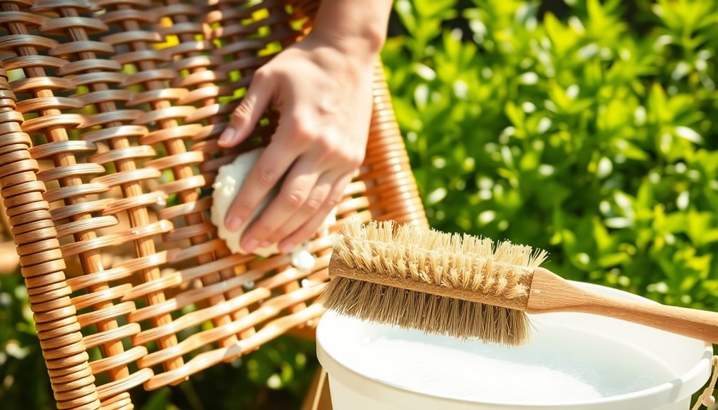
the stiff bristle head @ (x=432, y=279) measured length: 5 in
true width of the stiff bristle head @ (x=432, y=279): 3 in
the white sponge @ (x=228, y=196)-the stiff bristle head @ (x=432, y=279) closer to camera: the stiff bristle head
